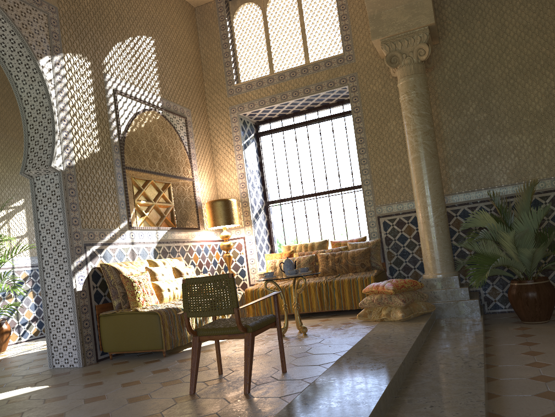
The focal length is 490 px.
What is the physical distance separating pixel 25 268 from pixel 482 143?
37.7ft

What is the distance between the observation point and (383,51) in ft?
32.6

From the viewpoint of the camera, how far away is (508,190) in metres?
9.80

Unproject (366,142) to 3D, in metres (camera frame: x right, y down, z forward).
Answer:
(1.99, -1.46, 10.95)

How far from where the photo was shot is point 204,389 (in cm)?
510

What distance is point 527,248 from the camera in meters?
8.08

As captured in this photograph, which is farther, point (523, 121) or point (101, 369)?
point (523, 121)

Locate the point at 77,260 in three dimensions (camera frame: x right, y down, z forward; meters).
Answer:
(-3.20, 0.83, 7.74)

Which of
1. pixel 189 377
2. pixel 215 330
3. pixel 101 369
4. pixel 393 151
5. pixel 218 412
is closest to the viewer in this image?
pixel 218 412

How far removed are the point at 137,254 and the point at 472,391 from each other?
648 cm

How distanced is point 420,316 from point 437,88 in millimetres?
4949

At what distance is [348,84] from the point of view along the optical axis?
11.2 m

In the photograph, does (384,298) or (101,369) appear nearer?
(101,369)

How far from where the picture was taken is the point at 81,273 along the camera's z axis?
776cm

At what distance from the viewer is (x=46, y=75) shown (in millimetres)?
7846

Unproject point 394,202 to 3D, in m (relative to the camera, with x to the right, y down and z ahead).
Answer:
(2.56, -0.12, 10.65)

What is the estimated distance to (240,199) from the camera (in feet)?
39.7

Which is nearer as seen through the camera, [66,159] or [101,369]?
[101,369]

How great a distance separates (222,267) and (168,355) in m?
4.49

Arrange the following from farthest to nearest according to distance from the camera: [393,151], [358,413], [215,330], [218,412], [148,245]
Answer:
[393,151] > [148,245] > [215,330] > [218,412] > [358,413]

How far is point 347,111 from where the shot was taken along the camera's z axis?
12153mm

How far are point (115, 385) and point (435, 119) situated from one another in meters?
8.11

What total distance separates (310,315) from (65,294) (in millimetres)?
4979
